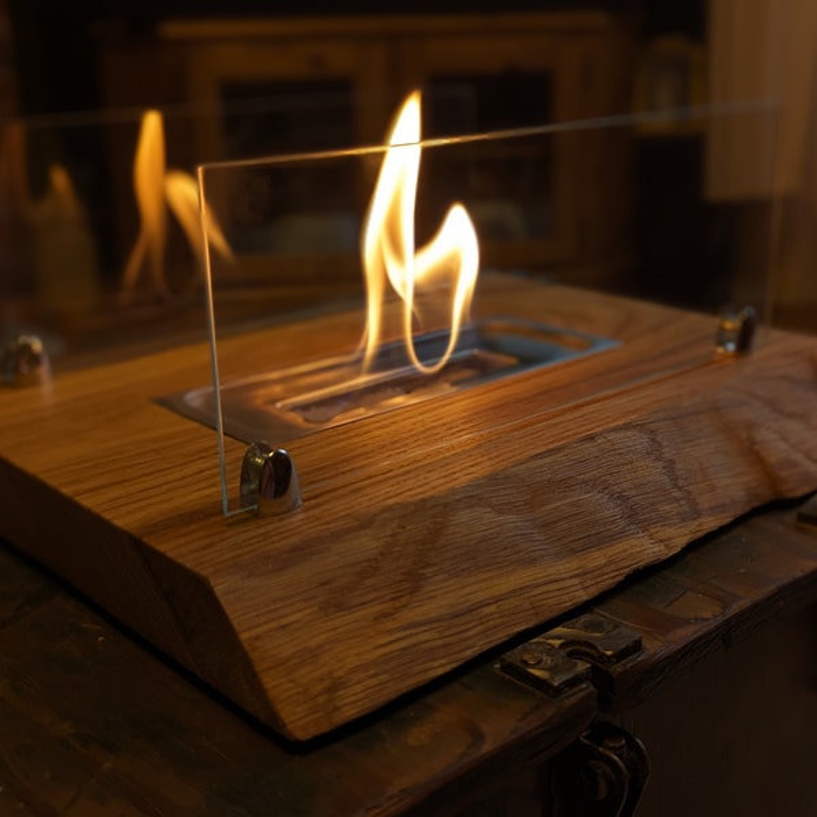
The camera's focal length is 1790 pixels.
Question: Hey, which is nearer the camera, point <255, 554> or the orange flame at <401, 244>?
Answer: point <255, 554>

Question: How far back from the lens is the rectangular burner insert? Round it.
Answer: about 31 in

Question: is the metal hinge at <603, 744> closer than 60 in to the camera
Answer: yep

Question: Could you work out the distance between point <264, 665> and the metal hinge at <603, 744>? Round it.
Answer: about 5 in

